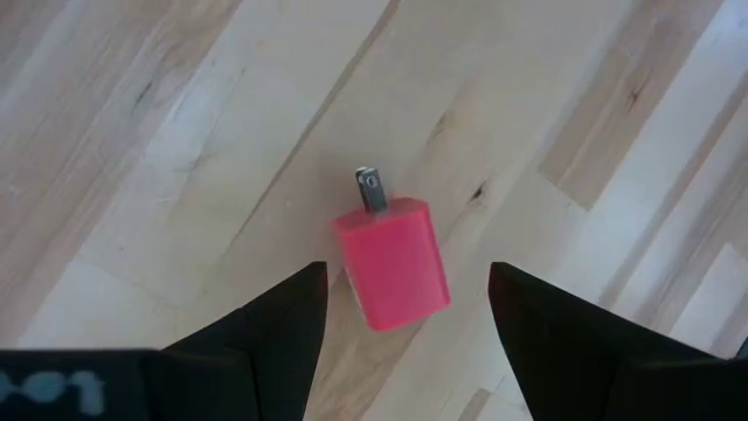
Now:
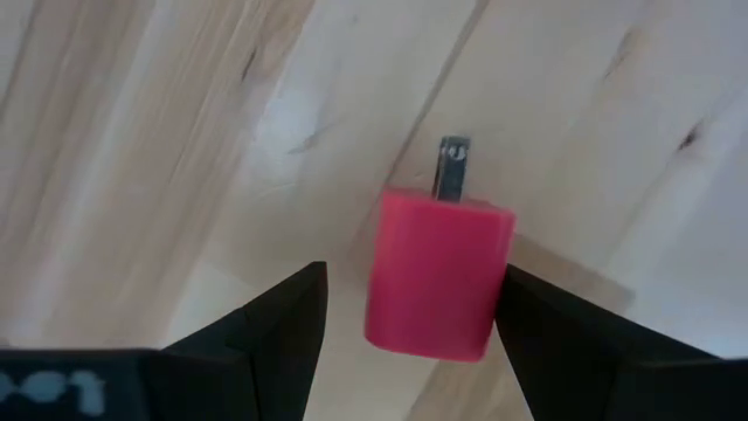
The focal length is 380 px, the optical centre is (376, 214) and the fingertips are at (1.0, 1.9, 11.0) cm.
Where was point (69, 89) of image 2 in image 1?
out of view
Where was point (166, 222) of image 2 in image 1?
[42, 223]
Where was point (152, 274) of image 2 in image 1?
[20, 270]
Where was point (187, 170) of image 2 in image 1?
[71, 177]
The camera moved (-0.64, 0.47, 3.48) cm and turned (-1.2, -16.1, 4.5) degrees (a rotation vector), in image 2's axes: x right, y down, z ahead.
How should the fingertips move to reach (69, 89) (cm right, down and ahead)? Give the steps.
Match in image 1: out of view, so can't triangulate
Estimated depth ≈ 11.9 cm
Right of the camera ≈ -9.8 cm
Down from the camera ≈ -4.0 cm
Offset = (right, down, depth) - fingertips = (-9.8, -4.0, 11.9) - (1.0, 1.9, 11.0) = (-10.8, -5.9, 0.9) cm
Is that point where the fingertips would close? no
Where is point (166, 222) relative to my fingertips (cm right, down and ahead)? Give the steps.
Match in image 1: (42, 223)
Lens distortion: small
Without the rotation = (42, 223) rotated by (1.2, 16.1, -4.5) degrees = (198, 232)
Shift in x = 198 - 166 = 32 px
Pixels from centre = 198 - 376 = -178 px
Depth = (focal length · move right - pixels from centre · move ahead) / shift = (380 · (-0.64) - (-178) · 3.48) / 32 = (-243.2 - (-619.44)) / 32 = 376.24 / 32 = 11.8 cm
Right of the camera = (x - centre x) · depth / focal length = (166 - 376) · 11.8 / 380 = -6.5 cm
Down from the camera = (y - centre y) · depth / focal length = (222 - 214) · 11.8 / 380 = 0.2 cm
Offset = (right, down, depth) - fingertips = (-6.5, 0.2, 11.8) - (1.0, 1.9, 11.0) = (-7.5, -1.7, 0.8) cm
Is that point where the fingertips would close? no
